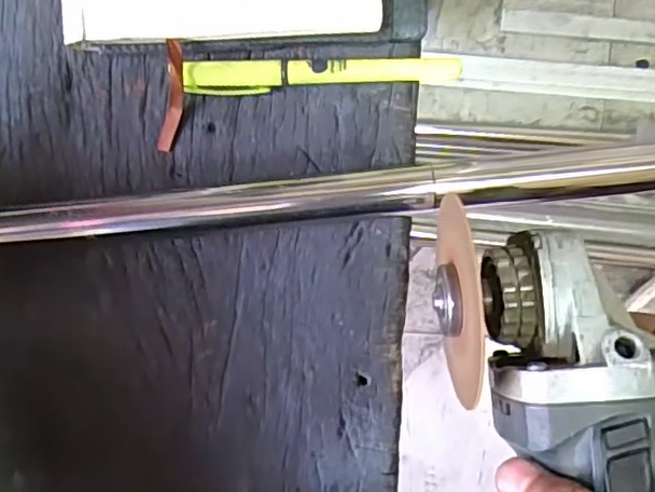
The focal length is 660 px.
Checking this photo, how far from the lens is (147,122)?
0.329 meters

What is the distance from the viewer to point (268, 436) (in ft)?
1.132

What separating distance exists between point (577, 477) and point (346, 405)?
12.5 centimetres

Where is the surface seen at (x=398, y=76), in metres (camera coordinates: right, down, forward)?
(0.035, -0.083, 0.322)

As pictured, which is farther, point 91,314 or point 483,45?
point 483,45

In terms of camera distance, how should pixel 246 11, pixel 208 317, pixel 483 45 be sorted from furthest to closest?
pixel 483 45
pixel 208 317
pixel 246 11

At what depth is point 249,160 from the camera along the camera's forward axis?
0.331 meters

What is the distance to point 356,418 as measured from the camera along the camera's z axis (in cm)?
34.2

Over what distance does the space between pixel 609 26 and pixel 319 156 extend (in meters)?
0.515

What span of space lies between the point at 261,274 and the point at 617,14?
22.12 inches

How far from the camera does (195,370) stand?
34.3 centimetres

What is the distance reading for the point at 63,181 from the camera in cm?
33.2

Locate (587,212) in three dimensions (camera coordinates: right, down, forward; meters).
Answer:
(0.284, -0.037, 0.719)

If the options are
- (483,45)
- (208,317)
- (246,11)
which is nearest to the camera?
(246,11)

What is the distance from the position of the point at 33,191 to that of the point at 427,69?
0.206m

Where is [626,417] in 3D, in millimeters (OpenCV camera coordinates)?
(109, 62, 240)

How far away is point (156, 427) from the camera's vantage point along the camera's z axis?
34.8cm

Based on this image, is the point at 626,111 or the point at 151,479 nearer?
the point at 151,479

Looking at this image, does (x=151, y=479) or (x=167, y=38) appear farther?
(x=151, y=479)

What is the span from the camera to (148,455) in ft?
1.146

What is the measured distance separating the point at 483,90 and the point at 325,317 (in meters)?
0.454

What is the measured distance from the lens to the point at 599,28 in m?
0.699

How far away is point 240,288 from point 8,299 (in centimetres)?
12.0
